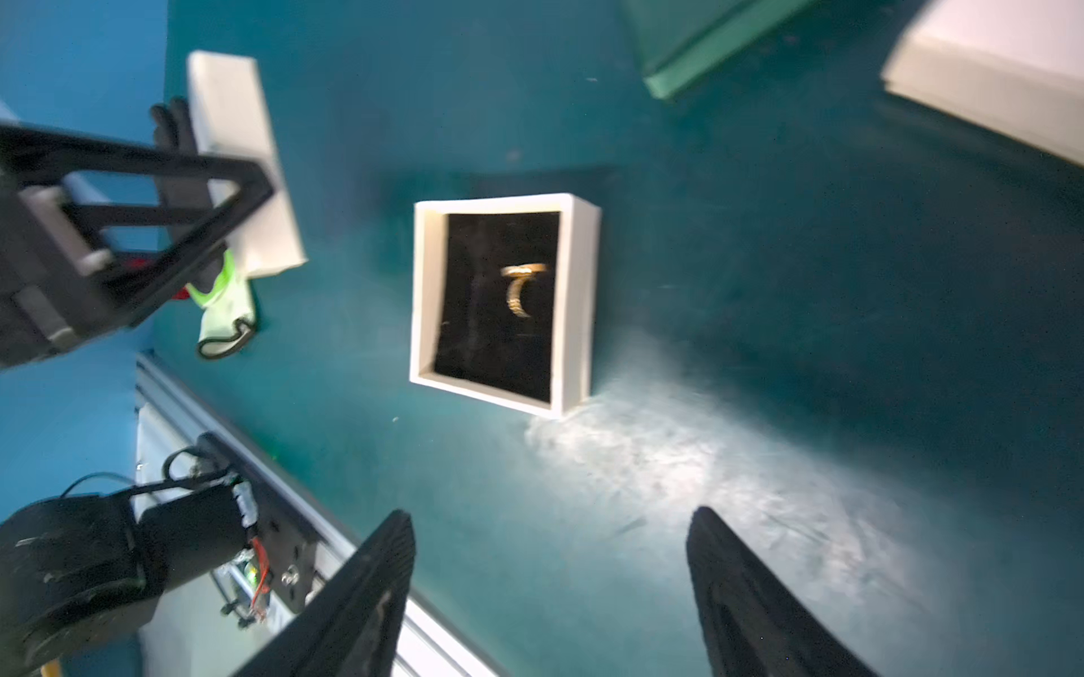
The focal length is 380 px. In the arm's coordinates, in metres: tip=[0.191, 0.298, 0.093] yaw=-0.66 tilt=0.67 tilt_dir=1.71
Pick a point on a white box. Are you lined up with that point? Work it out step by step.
White box: at (577, 294)
Going straight down, the gripper lands at: (638, 446)
Gap right in the image ~ -0.022 m
Gap up in the image ~ 0.063 m
Image right, in the arm's axes = (cos(yaw), sin(yaw)) = (cos(-0.66), sin(-0.66)) = (0.790, -0.613)
Image up, in the arm's axes = (-sin(yaw), cos(yaw)) = (0.613, 0.790)
Move = gap right * image right + gap up * image up = -0.022 * (0.790, -0.613) + 0.063 * (0.613, 0.790) = (0.021, 0.063) m
Goal = tip + move = (0.191, 0.298) + (0.021, 0.063) = (0.212, 0.361) m
Distance to move = sqrt(0.021**2 + 0.063**2) = 0.066 m
Lined up (within 0.02 m)? 0.066 >= 0.02, so no
